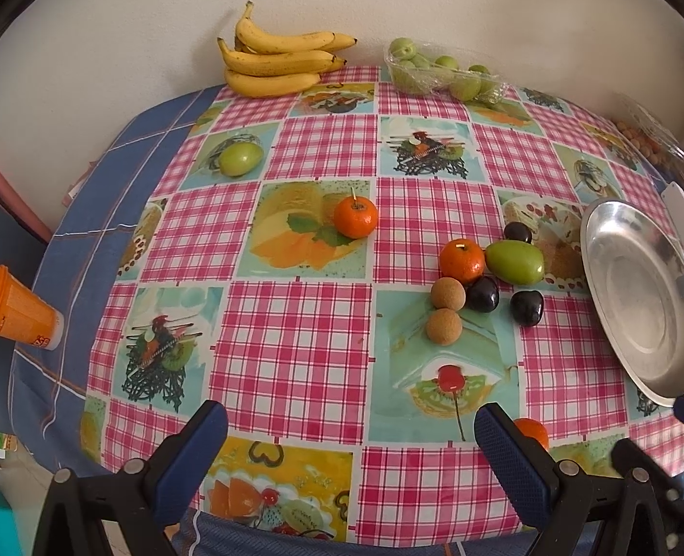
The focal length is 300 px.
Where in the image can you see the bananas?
(278, 57)

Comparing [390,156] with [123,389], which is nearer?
[123,389]

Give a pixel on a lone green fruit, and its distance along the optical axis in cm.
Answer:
[240,159], 29.2 cm

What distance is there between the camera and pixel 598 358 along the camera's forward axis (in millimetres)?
180

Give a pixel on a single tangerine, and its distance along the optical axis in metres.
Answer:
[356, 217], 0.231 metres

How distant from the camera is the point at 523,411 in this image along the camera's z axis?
171 mm

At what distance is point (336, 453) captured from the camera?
0.173 m

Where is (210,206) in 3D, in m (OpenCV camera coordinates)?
(-0.142, -0.081, 0.296)

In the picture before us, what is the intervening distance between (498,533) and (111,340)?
38.3 centimetres

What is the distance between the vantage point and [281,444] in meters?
0.180

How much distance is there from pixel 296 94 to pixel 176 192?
239 millimetres

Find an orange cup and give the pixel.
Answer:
[14, 309]

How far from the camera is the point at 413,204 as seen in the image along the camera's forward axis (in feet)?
0.876

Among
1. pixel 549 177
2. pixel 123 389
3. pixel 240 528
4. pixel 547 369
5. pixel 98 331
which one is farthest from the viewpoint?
pixel 549 177

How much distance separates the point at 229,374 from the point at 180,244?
0.509 ft

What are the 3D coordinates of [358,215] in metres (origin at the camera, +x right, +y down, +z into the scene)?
(0.013, -0.049, 0.231)

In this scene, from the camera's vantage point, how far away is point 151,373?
0.695ft

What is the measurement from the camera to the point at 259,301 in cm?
23.5

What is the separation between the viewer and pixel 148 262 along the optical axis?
27.3 centimetres

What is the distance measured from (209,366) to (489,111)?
46.1 cm

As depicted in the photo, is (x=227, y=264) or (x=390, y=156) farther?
(x=390, y=156)
